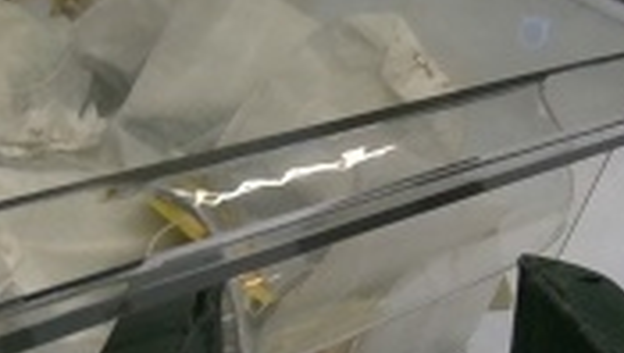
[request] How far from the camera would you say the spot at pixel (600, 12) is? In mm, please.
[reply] Depth: 157 mm.
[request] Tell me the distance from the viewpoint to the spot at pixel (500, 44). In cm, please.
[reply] Close to 17.9 cm.
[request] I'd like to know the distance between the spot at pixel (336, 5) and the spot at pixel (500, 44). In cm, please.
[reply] About 5.8 cm apart.
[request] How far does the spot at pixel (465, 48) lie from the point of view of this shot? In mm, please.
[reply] The depth is 188 mm.
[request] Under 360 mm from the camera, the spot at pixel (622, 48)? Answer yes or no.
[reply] yes
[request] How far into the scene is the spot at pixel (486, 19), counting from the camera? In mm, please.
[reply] Roughly 182 mm.
